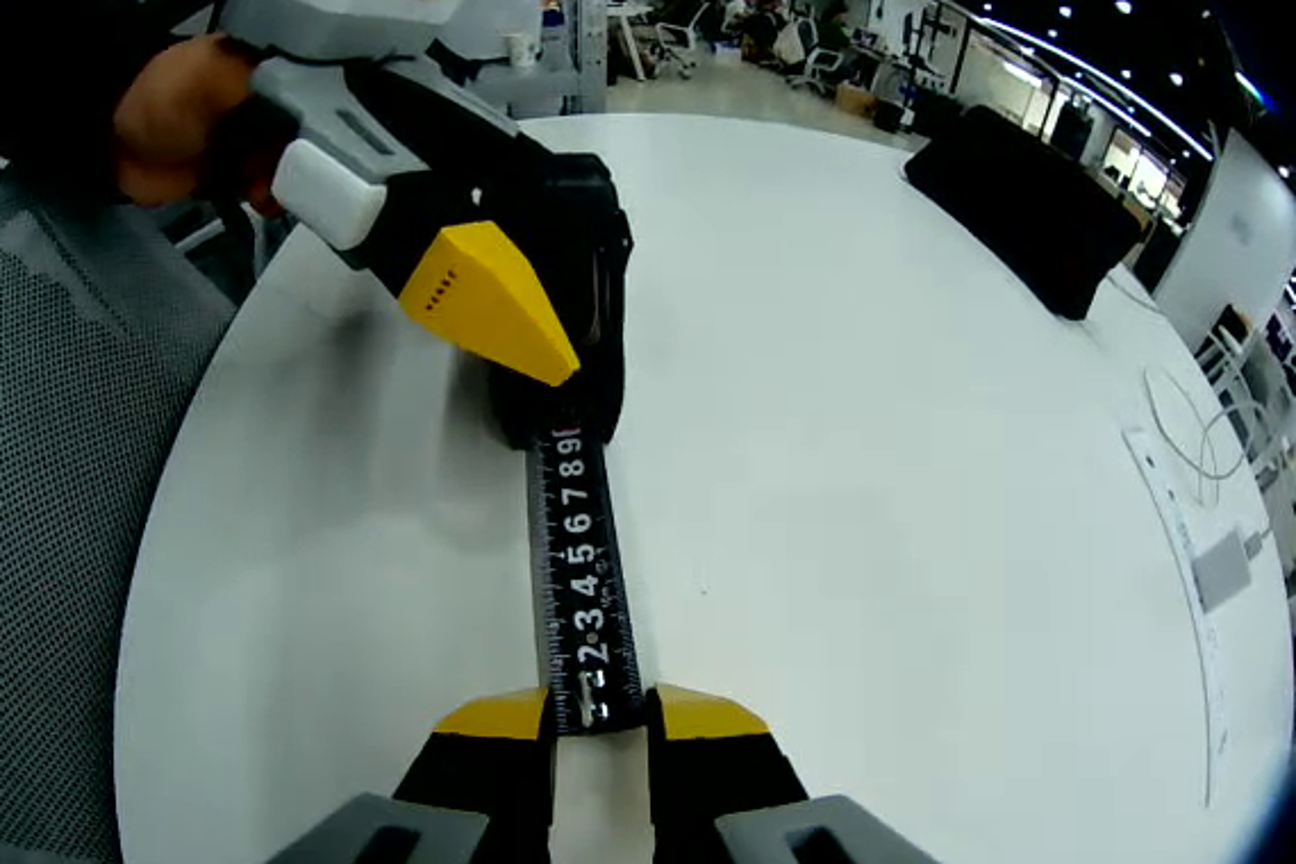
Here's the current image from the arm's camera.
Determine the physical width of the tape measure.
A. 24 millimetres B. 3 millimetres C. 7 millimetres D. 13 millimetres
A
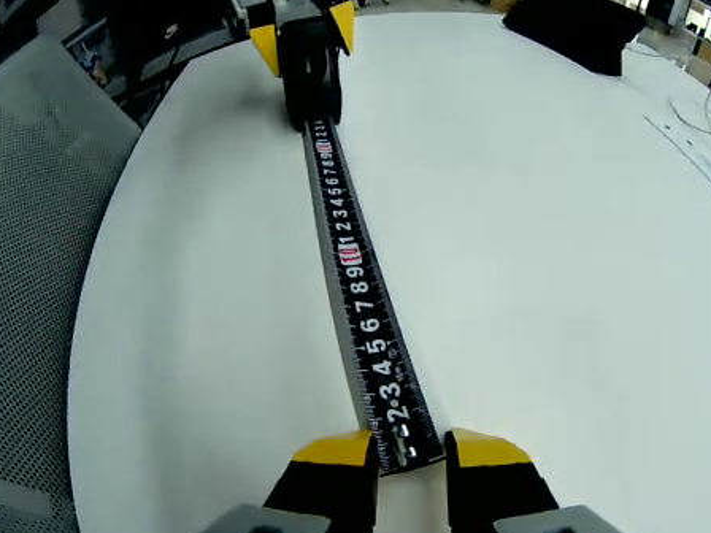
Determine the physical width of the black tape measure.
A. 7 millimetres B. 13 millimetres C. 3 millimetres D. 26 millimetres
D
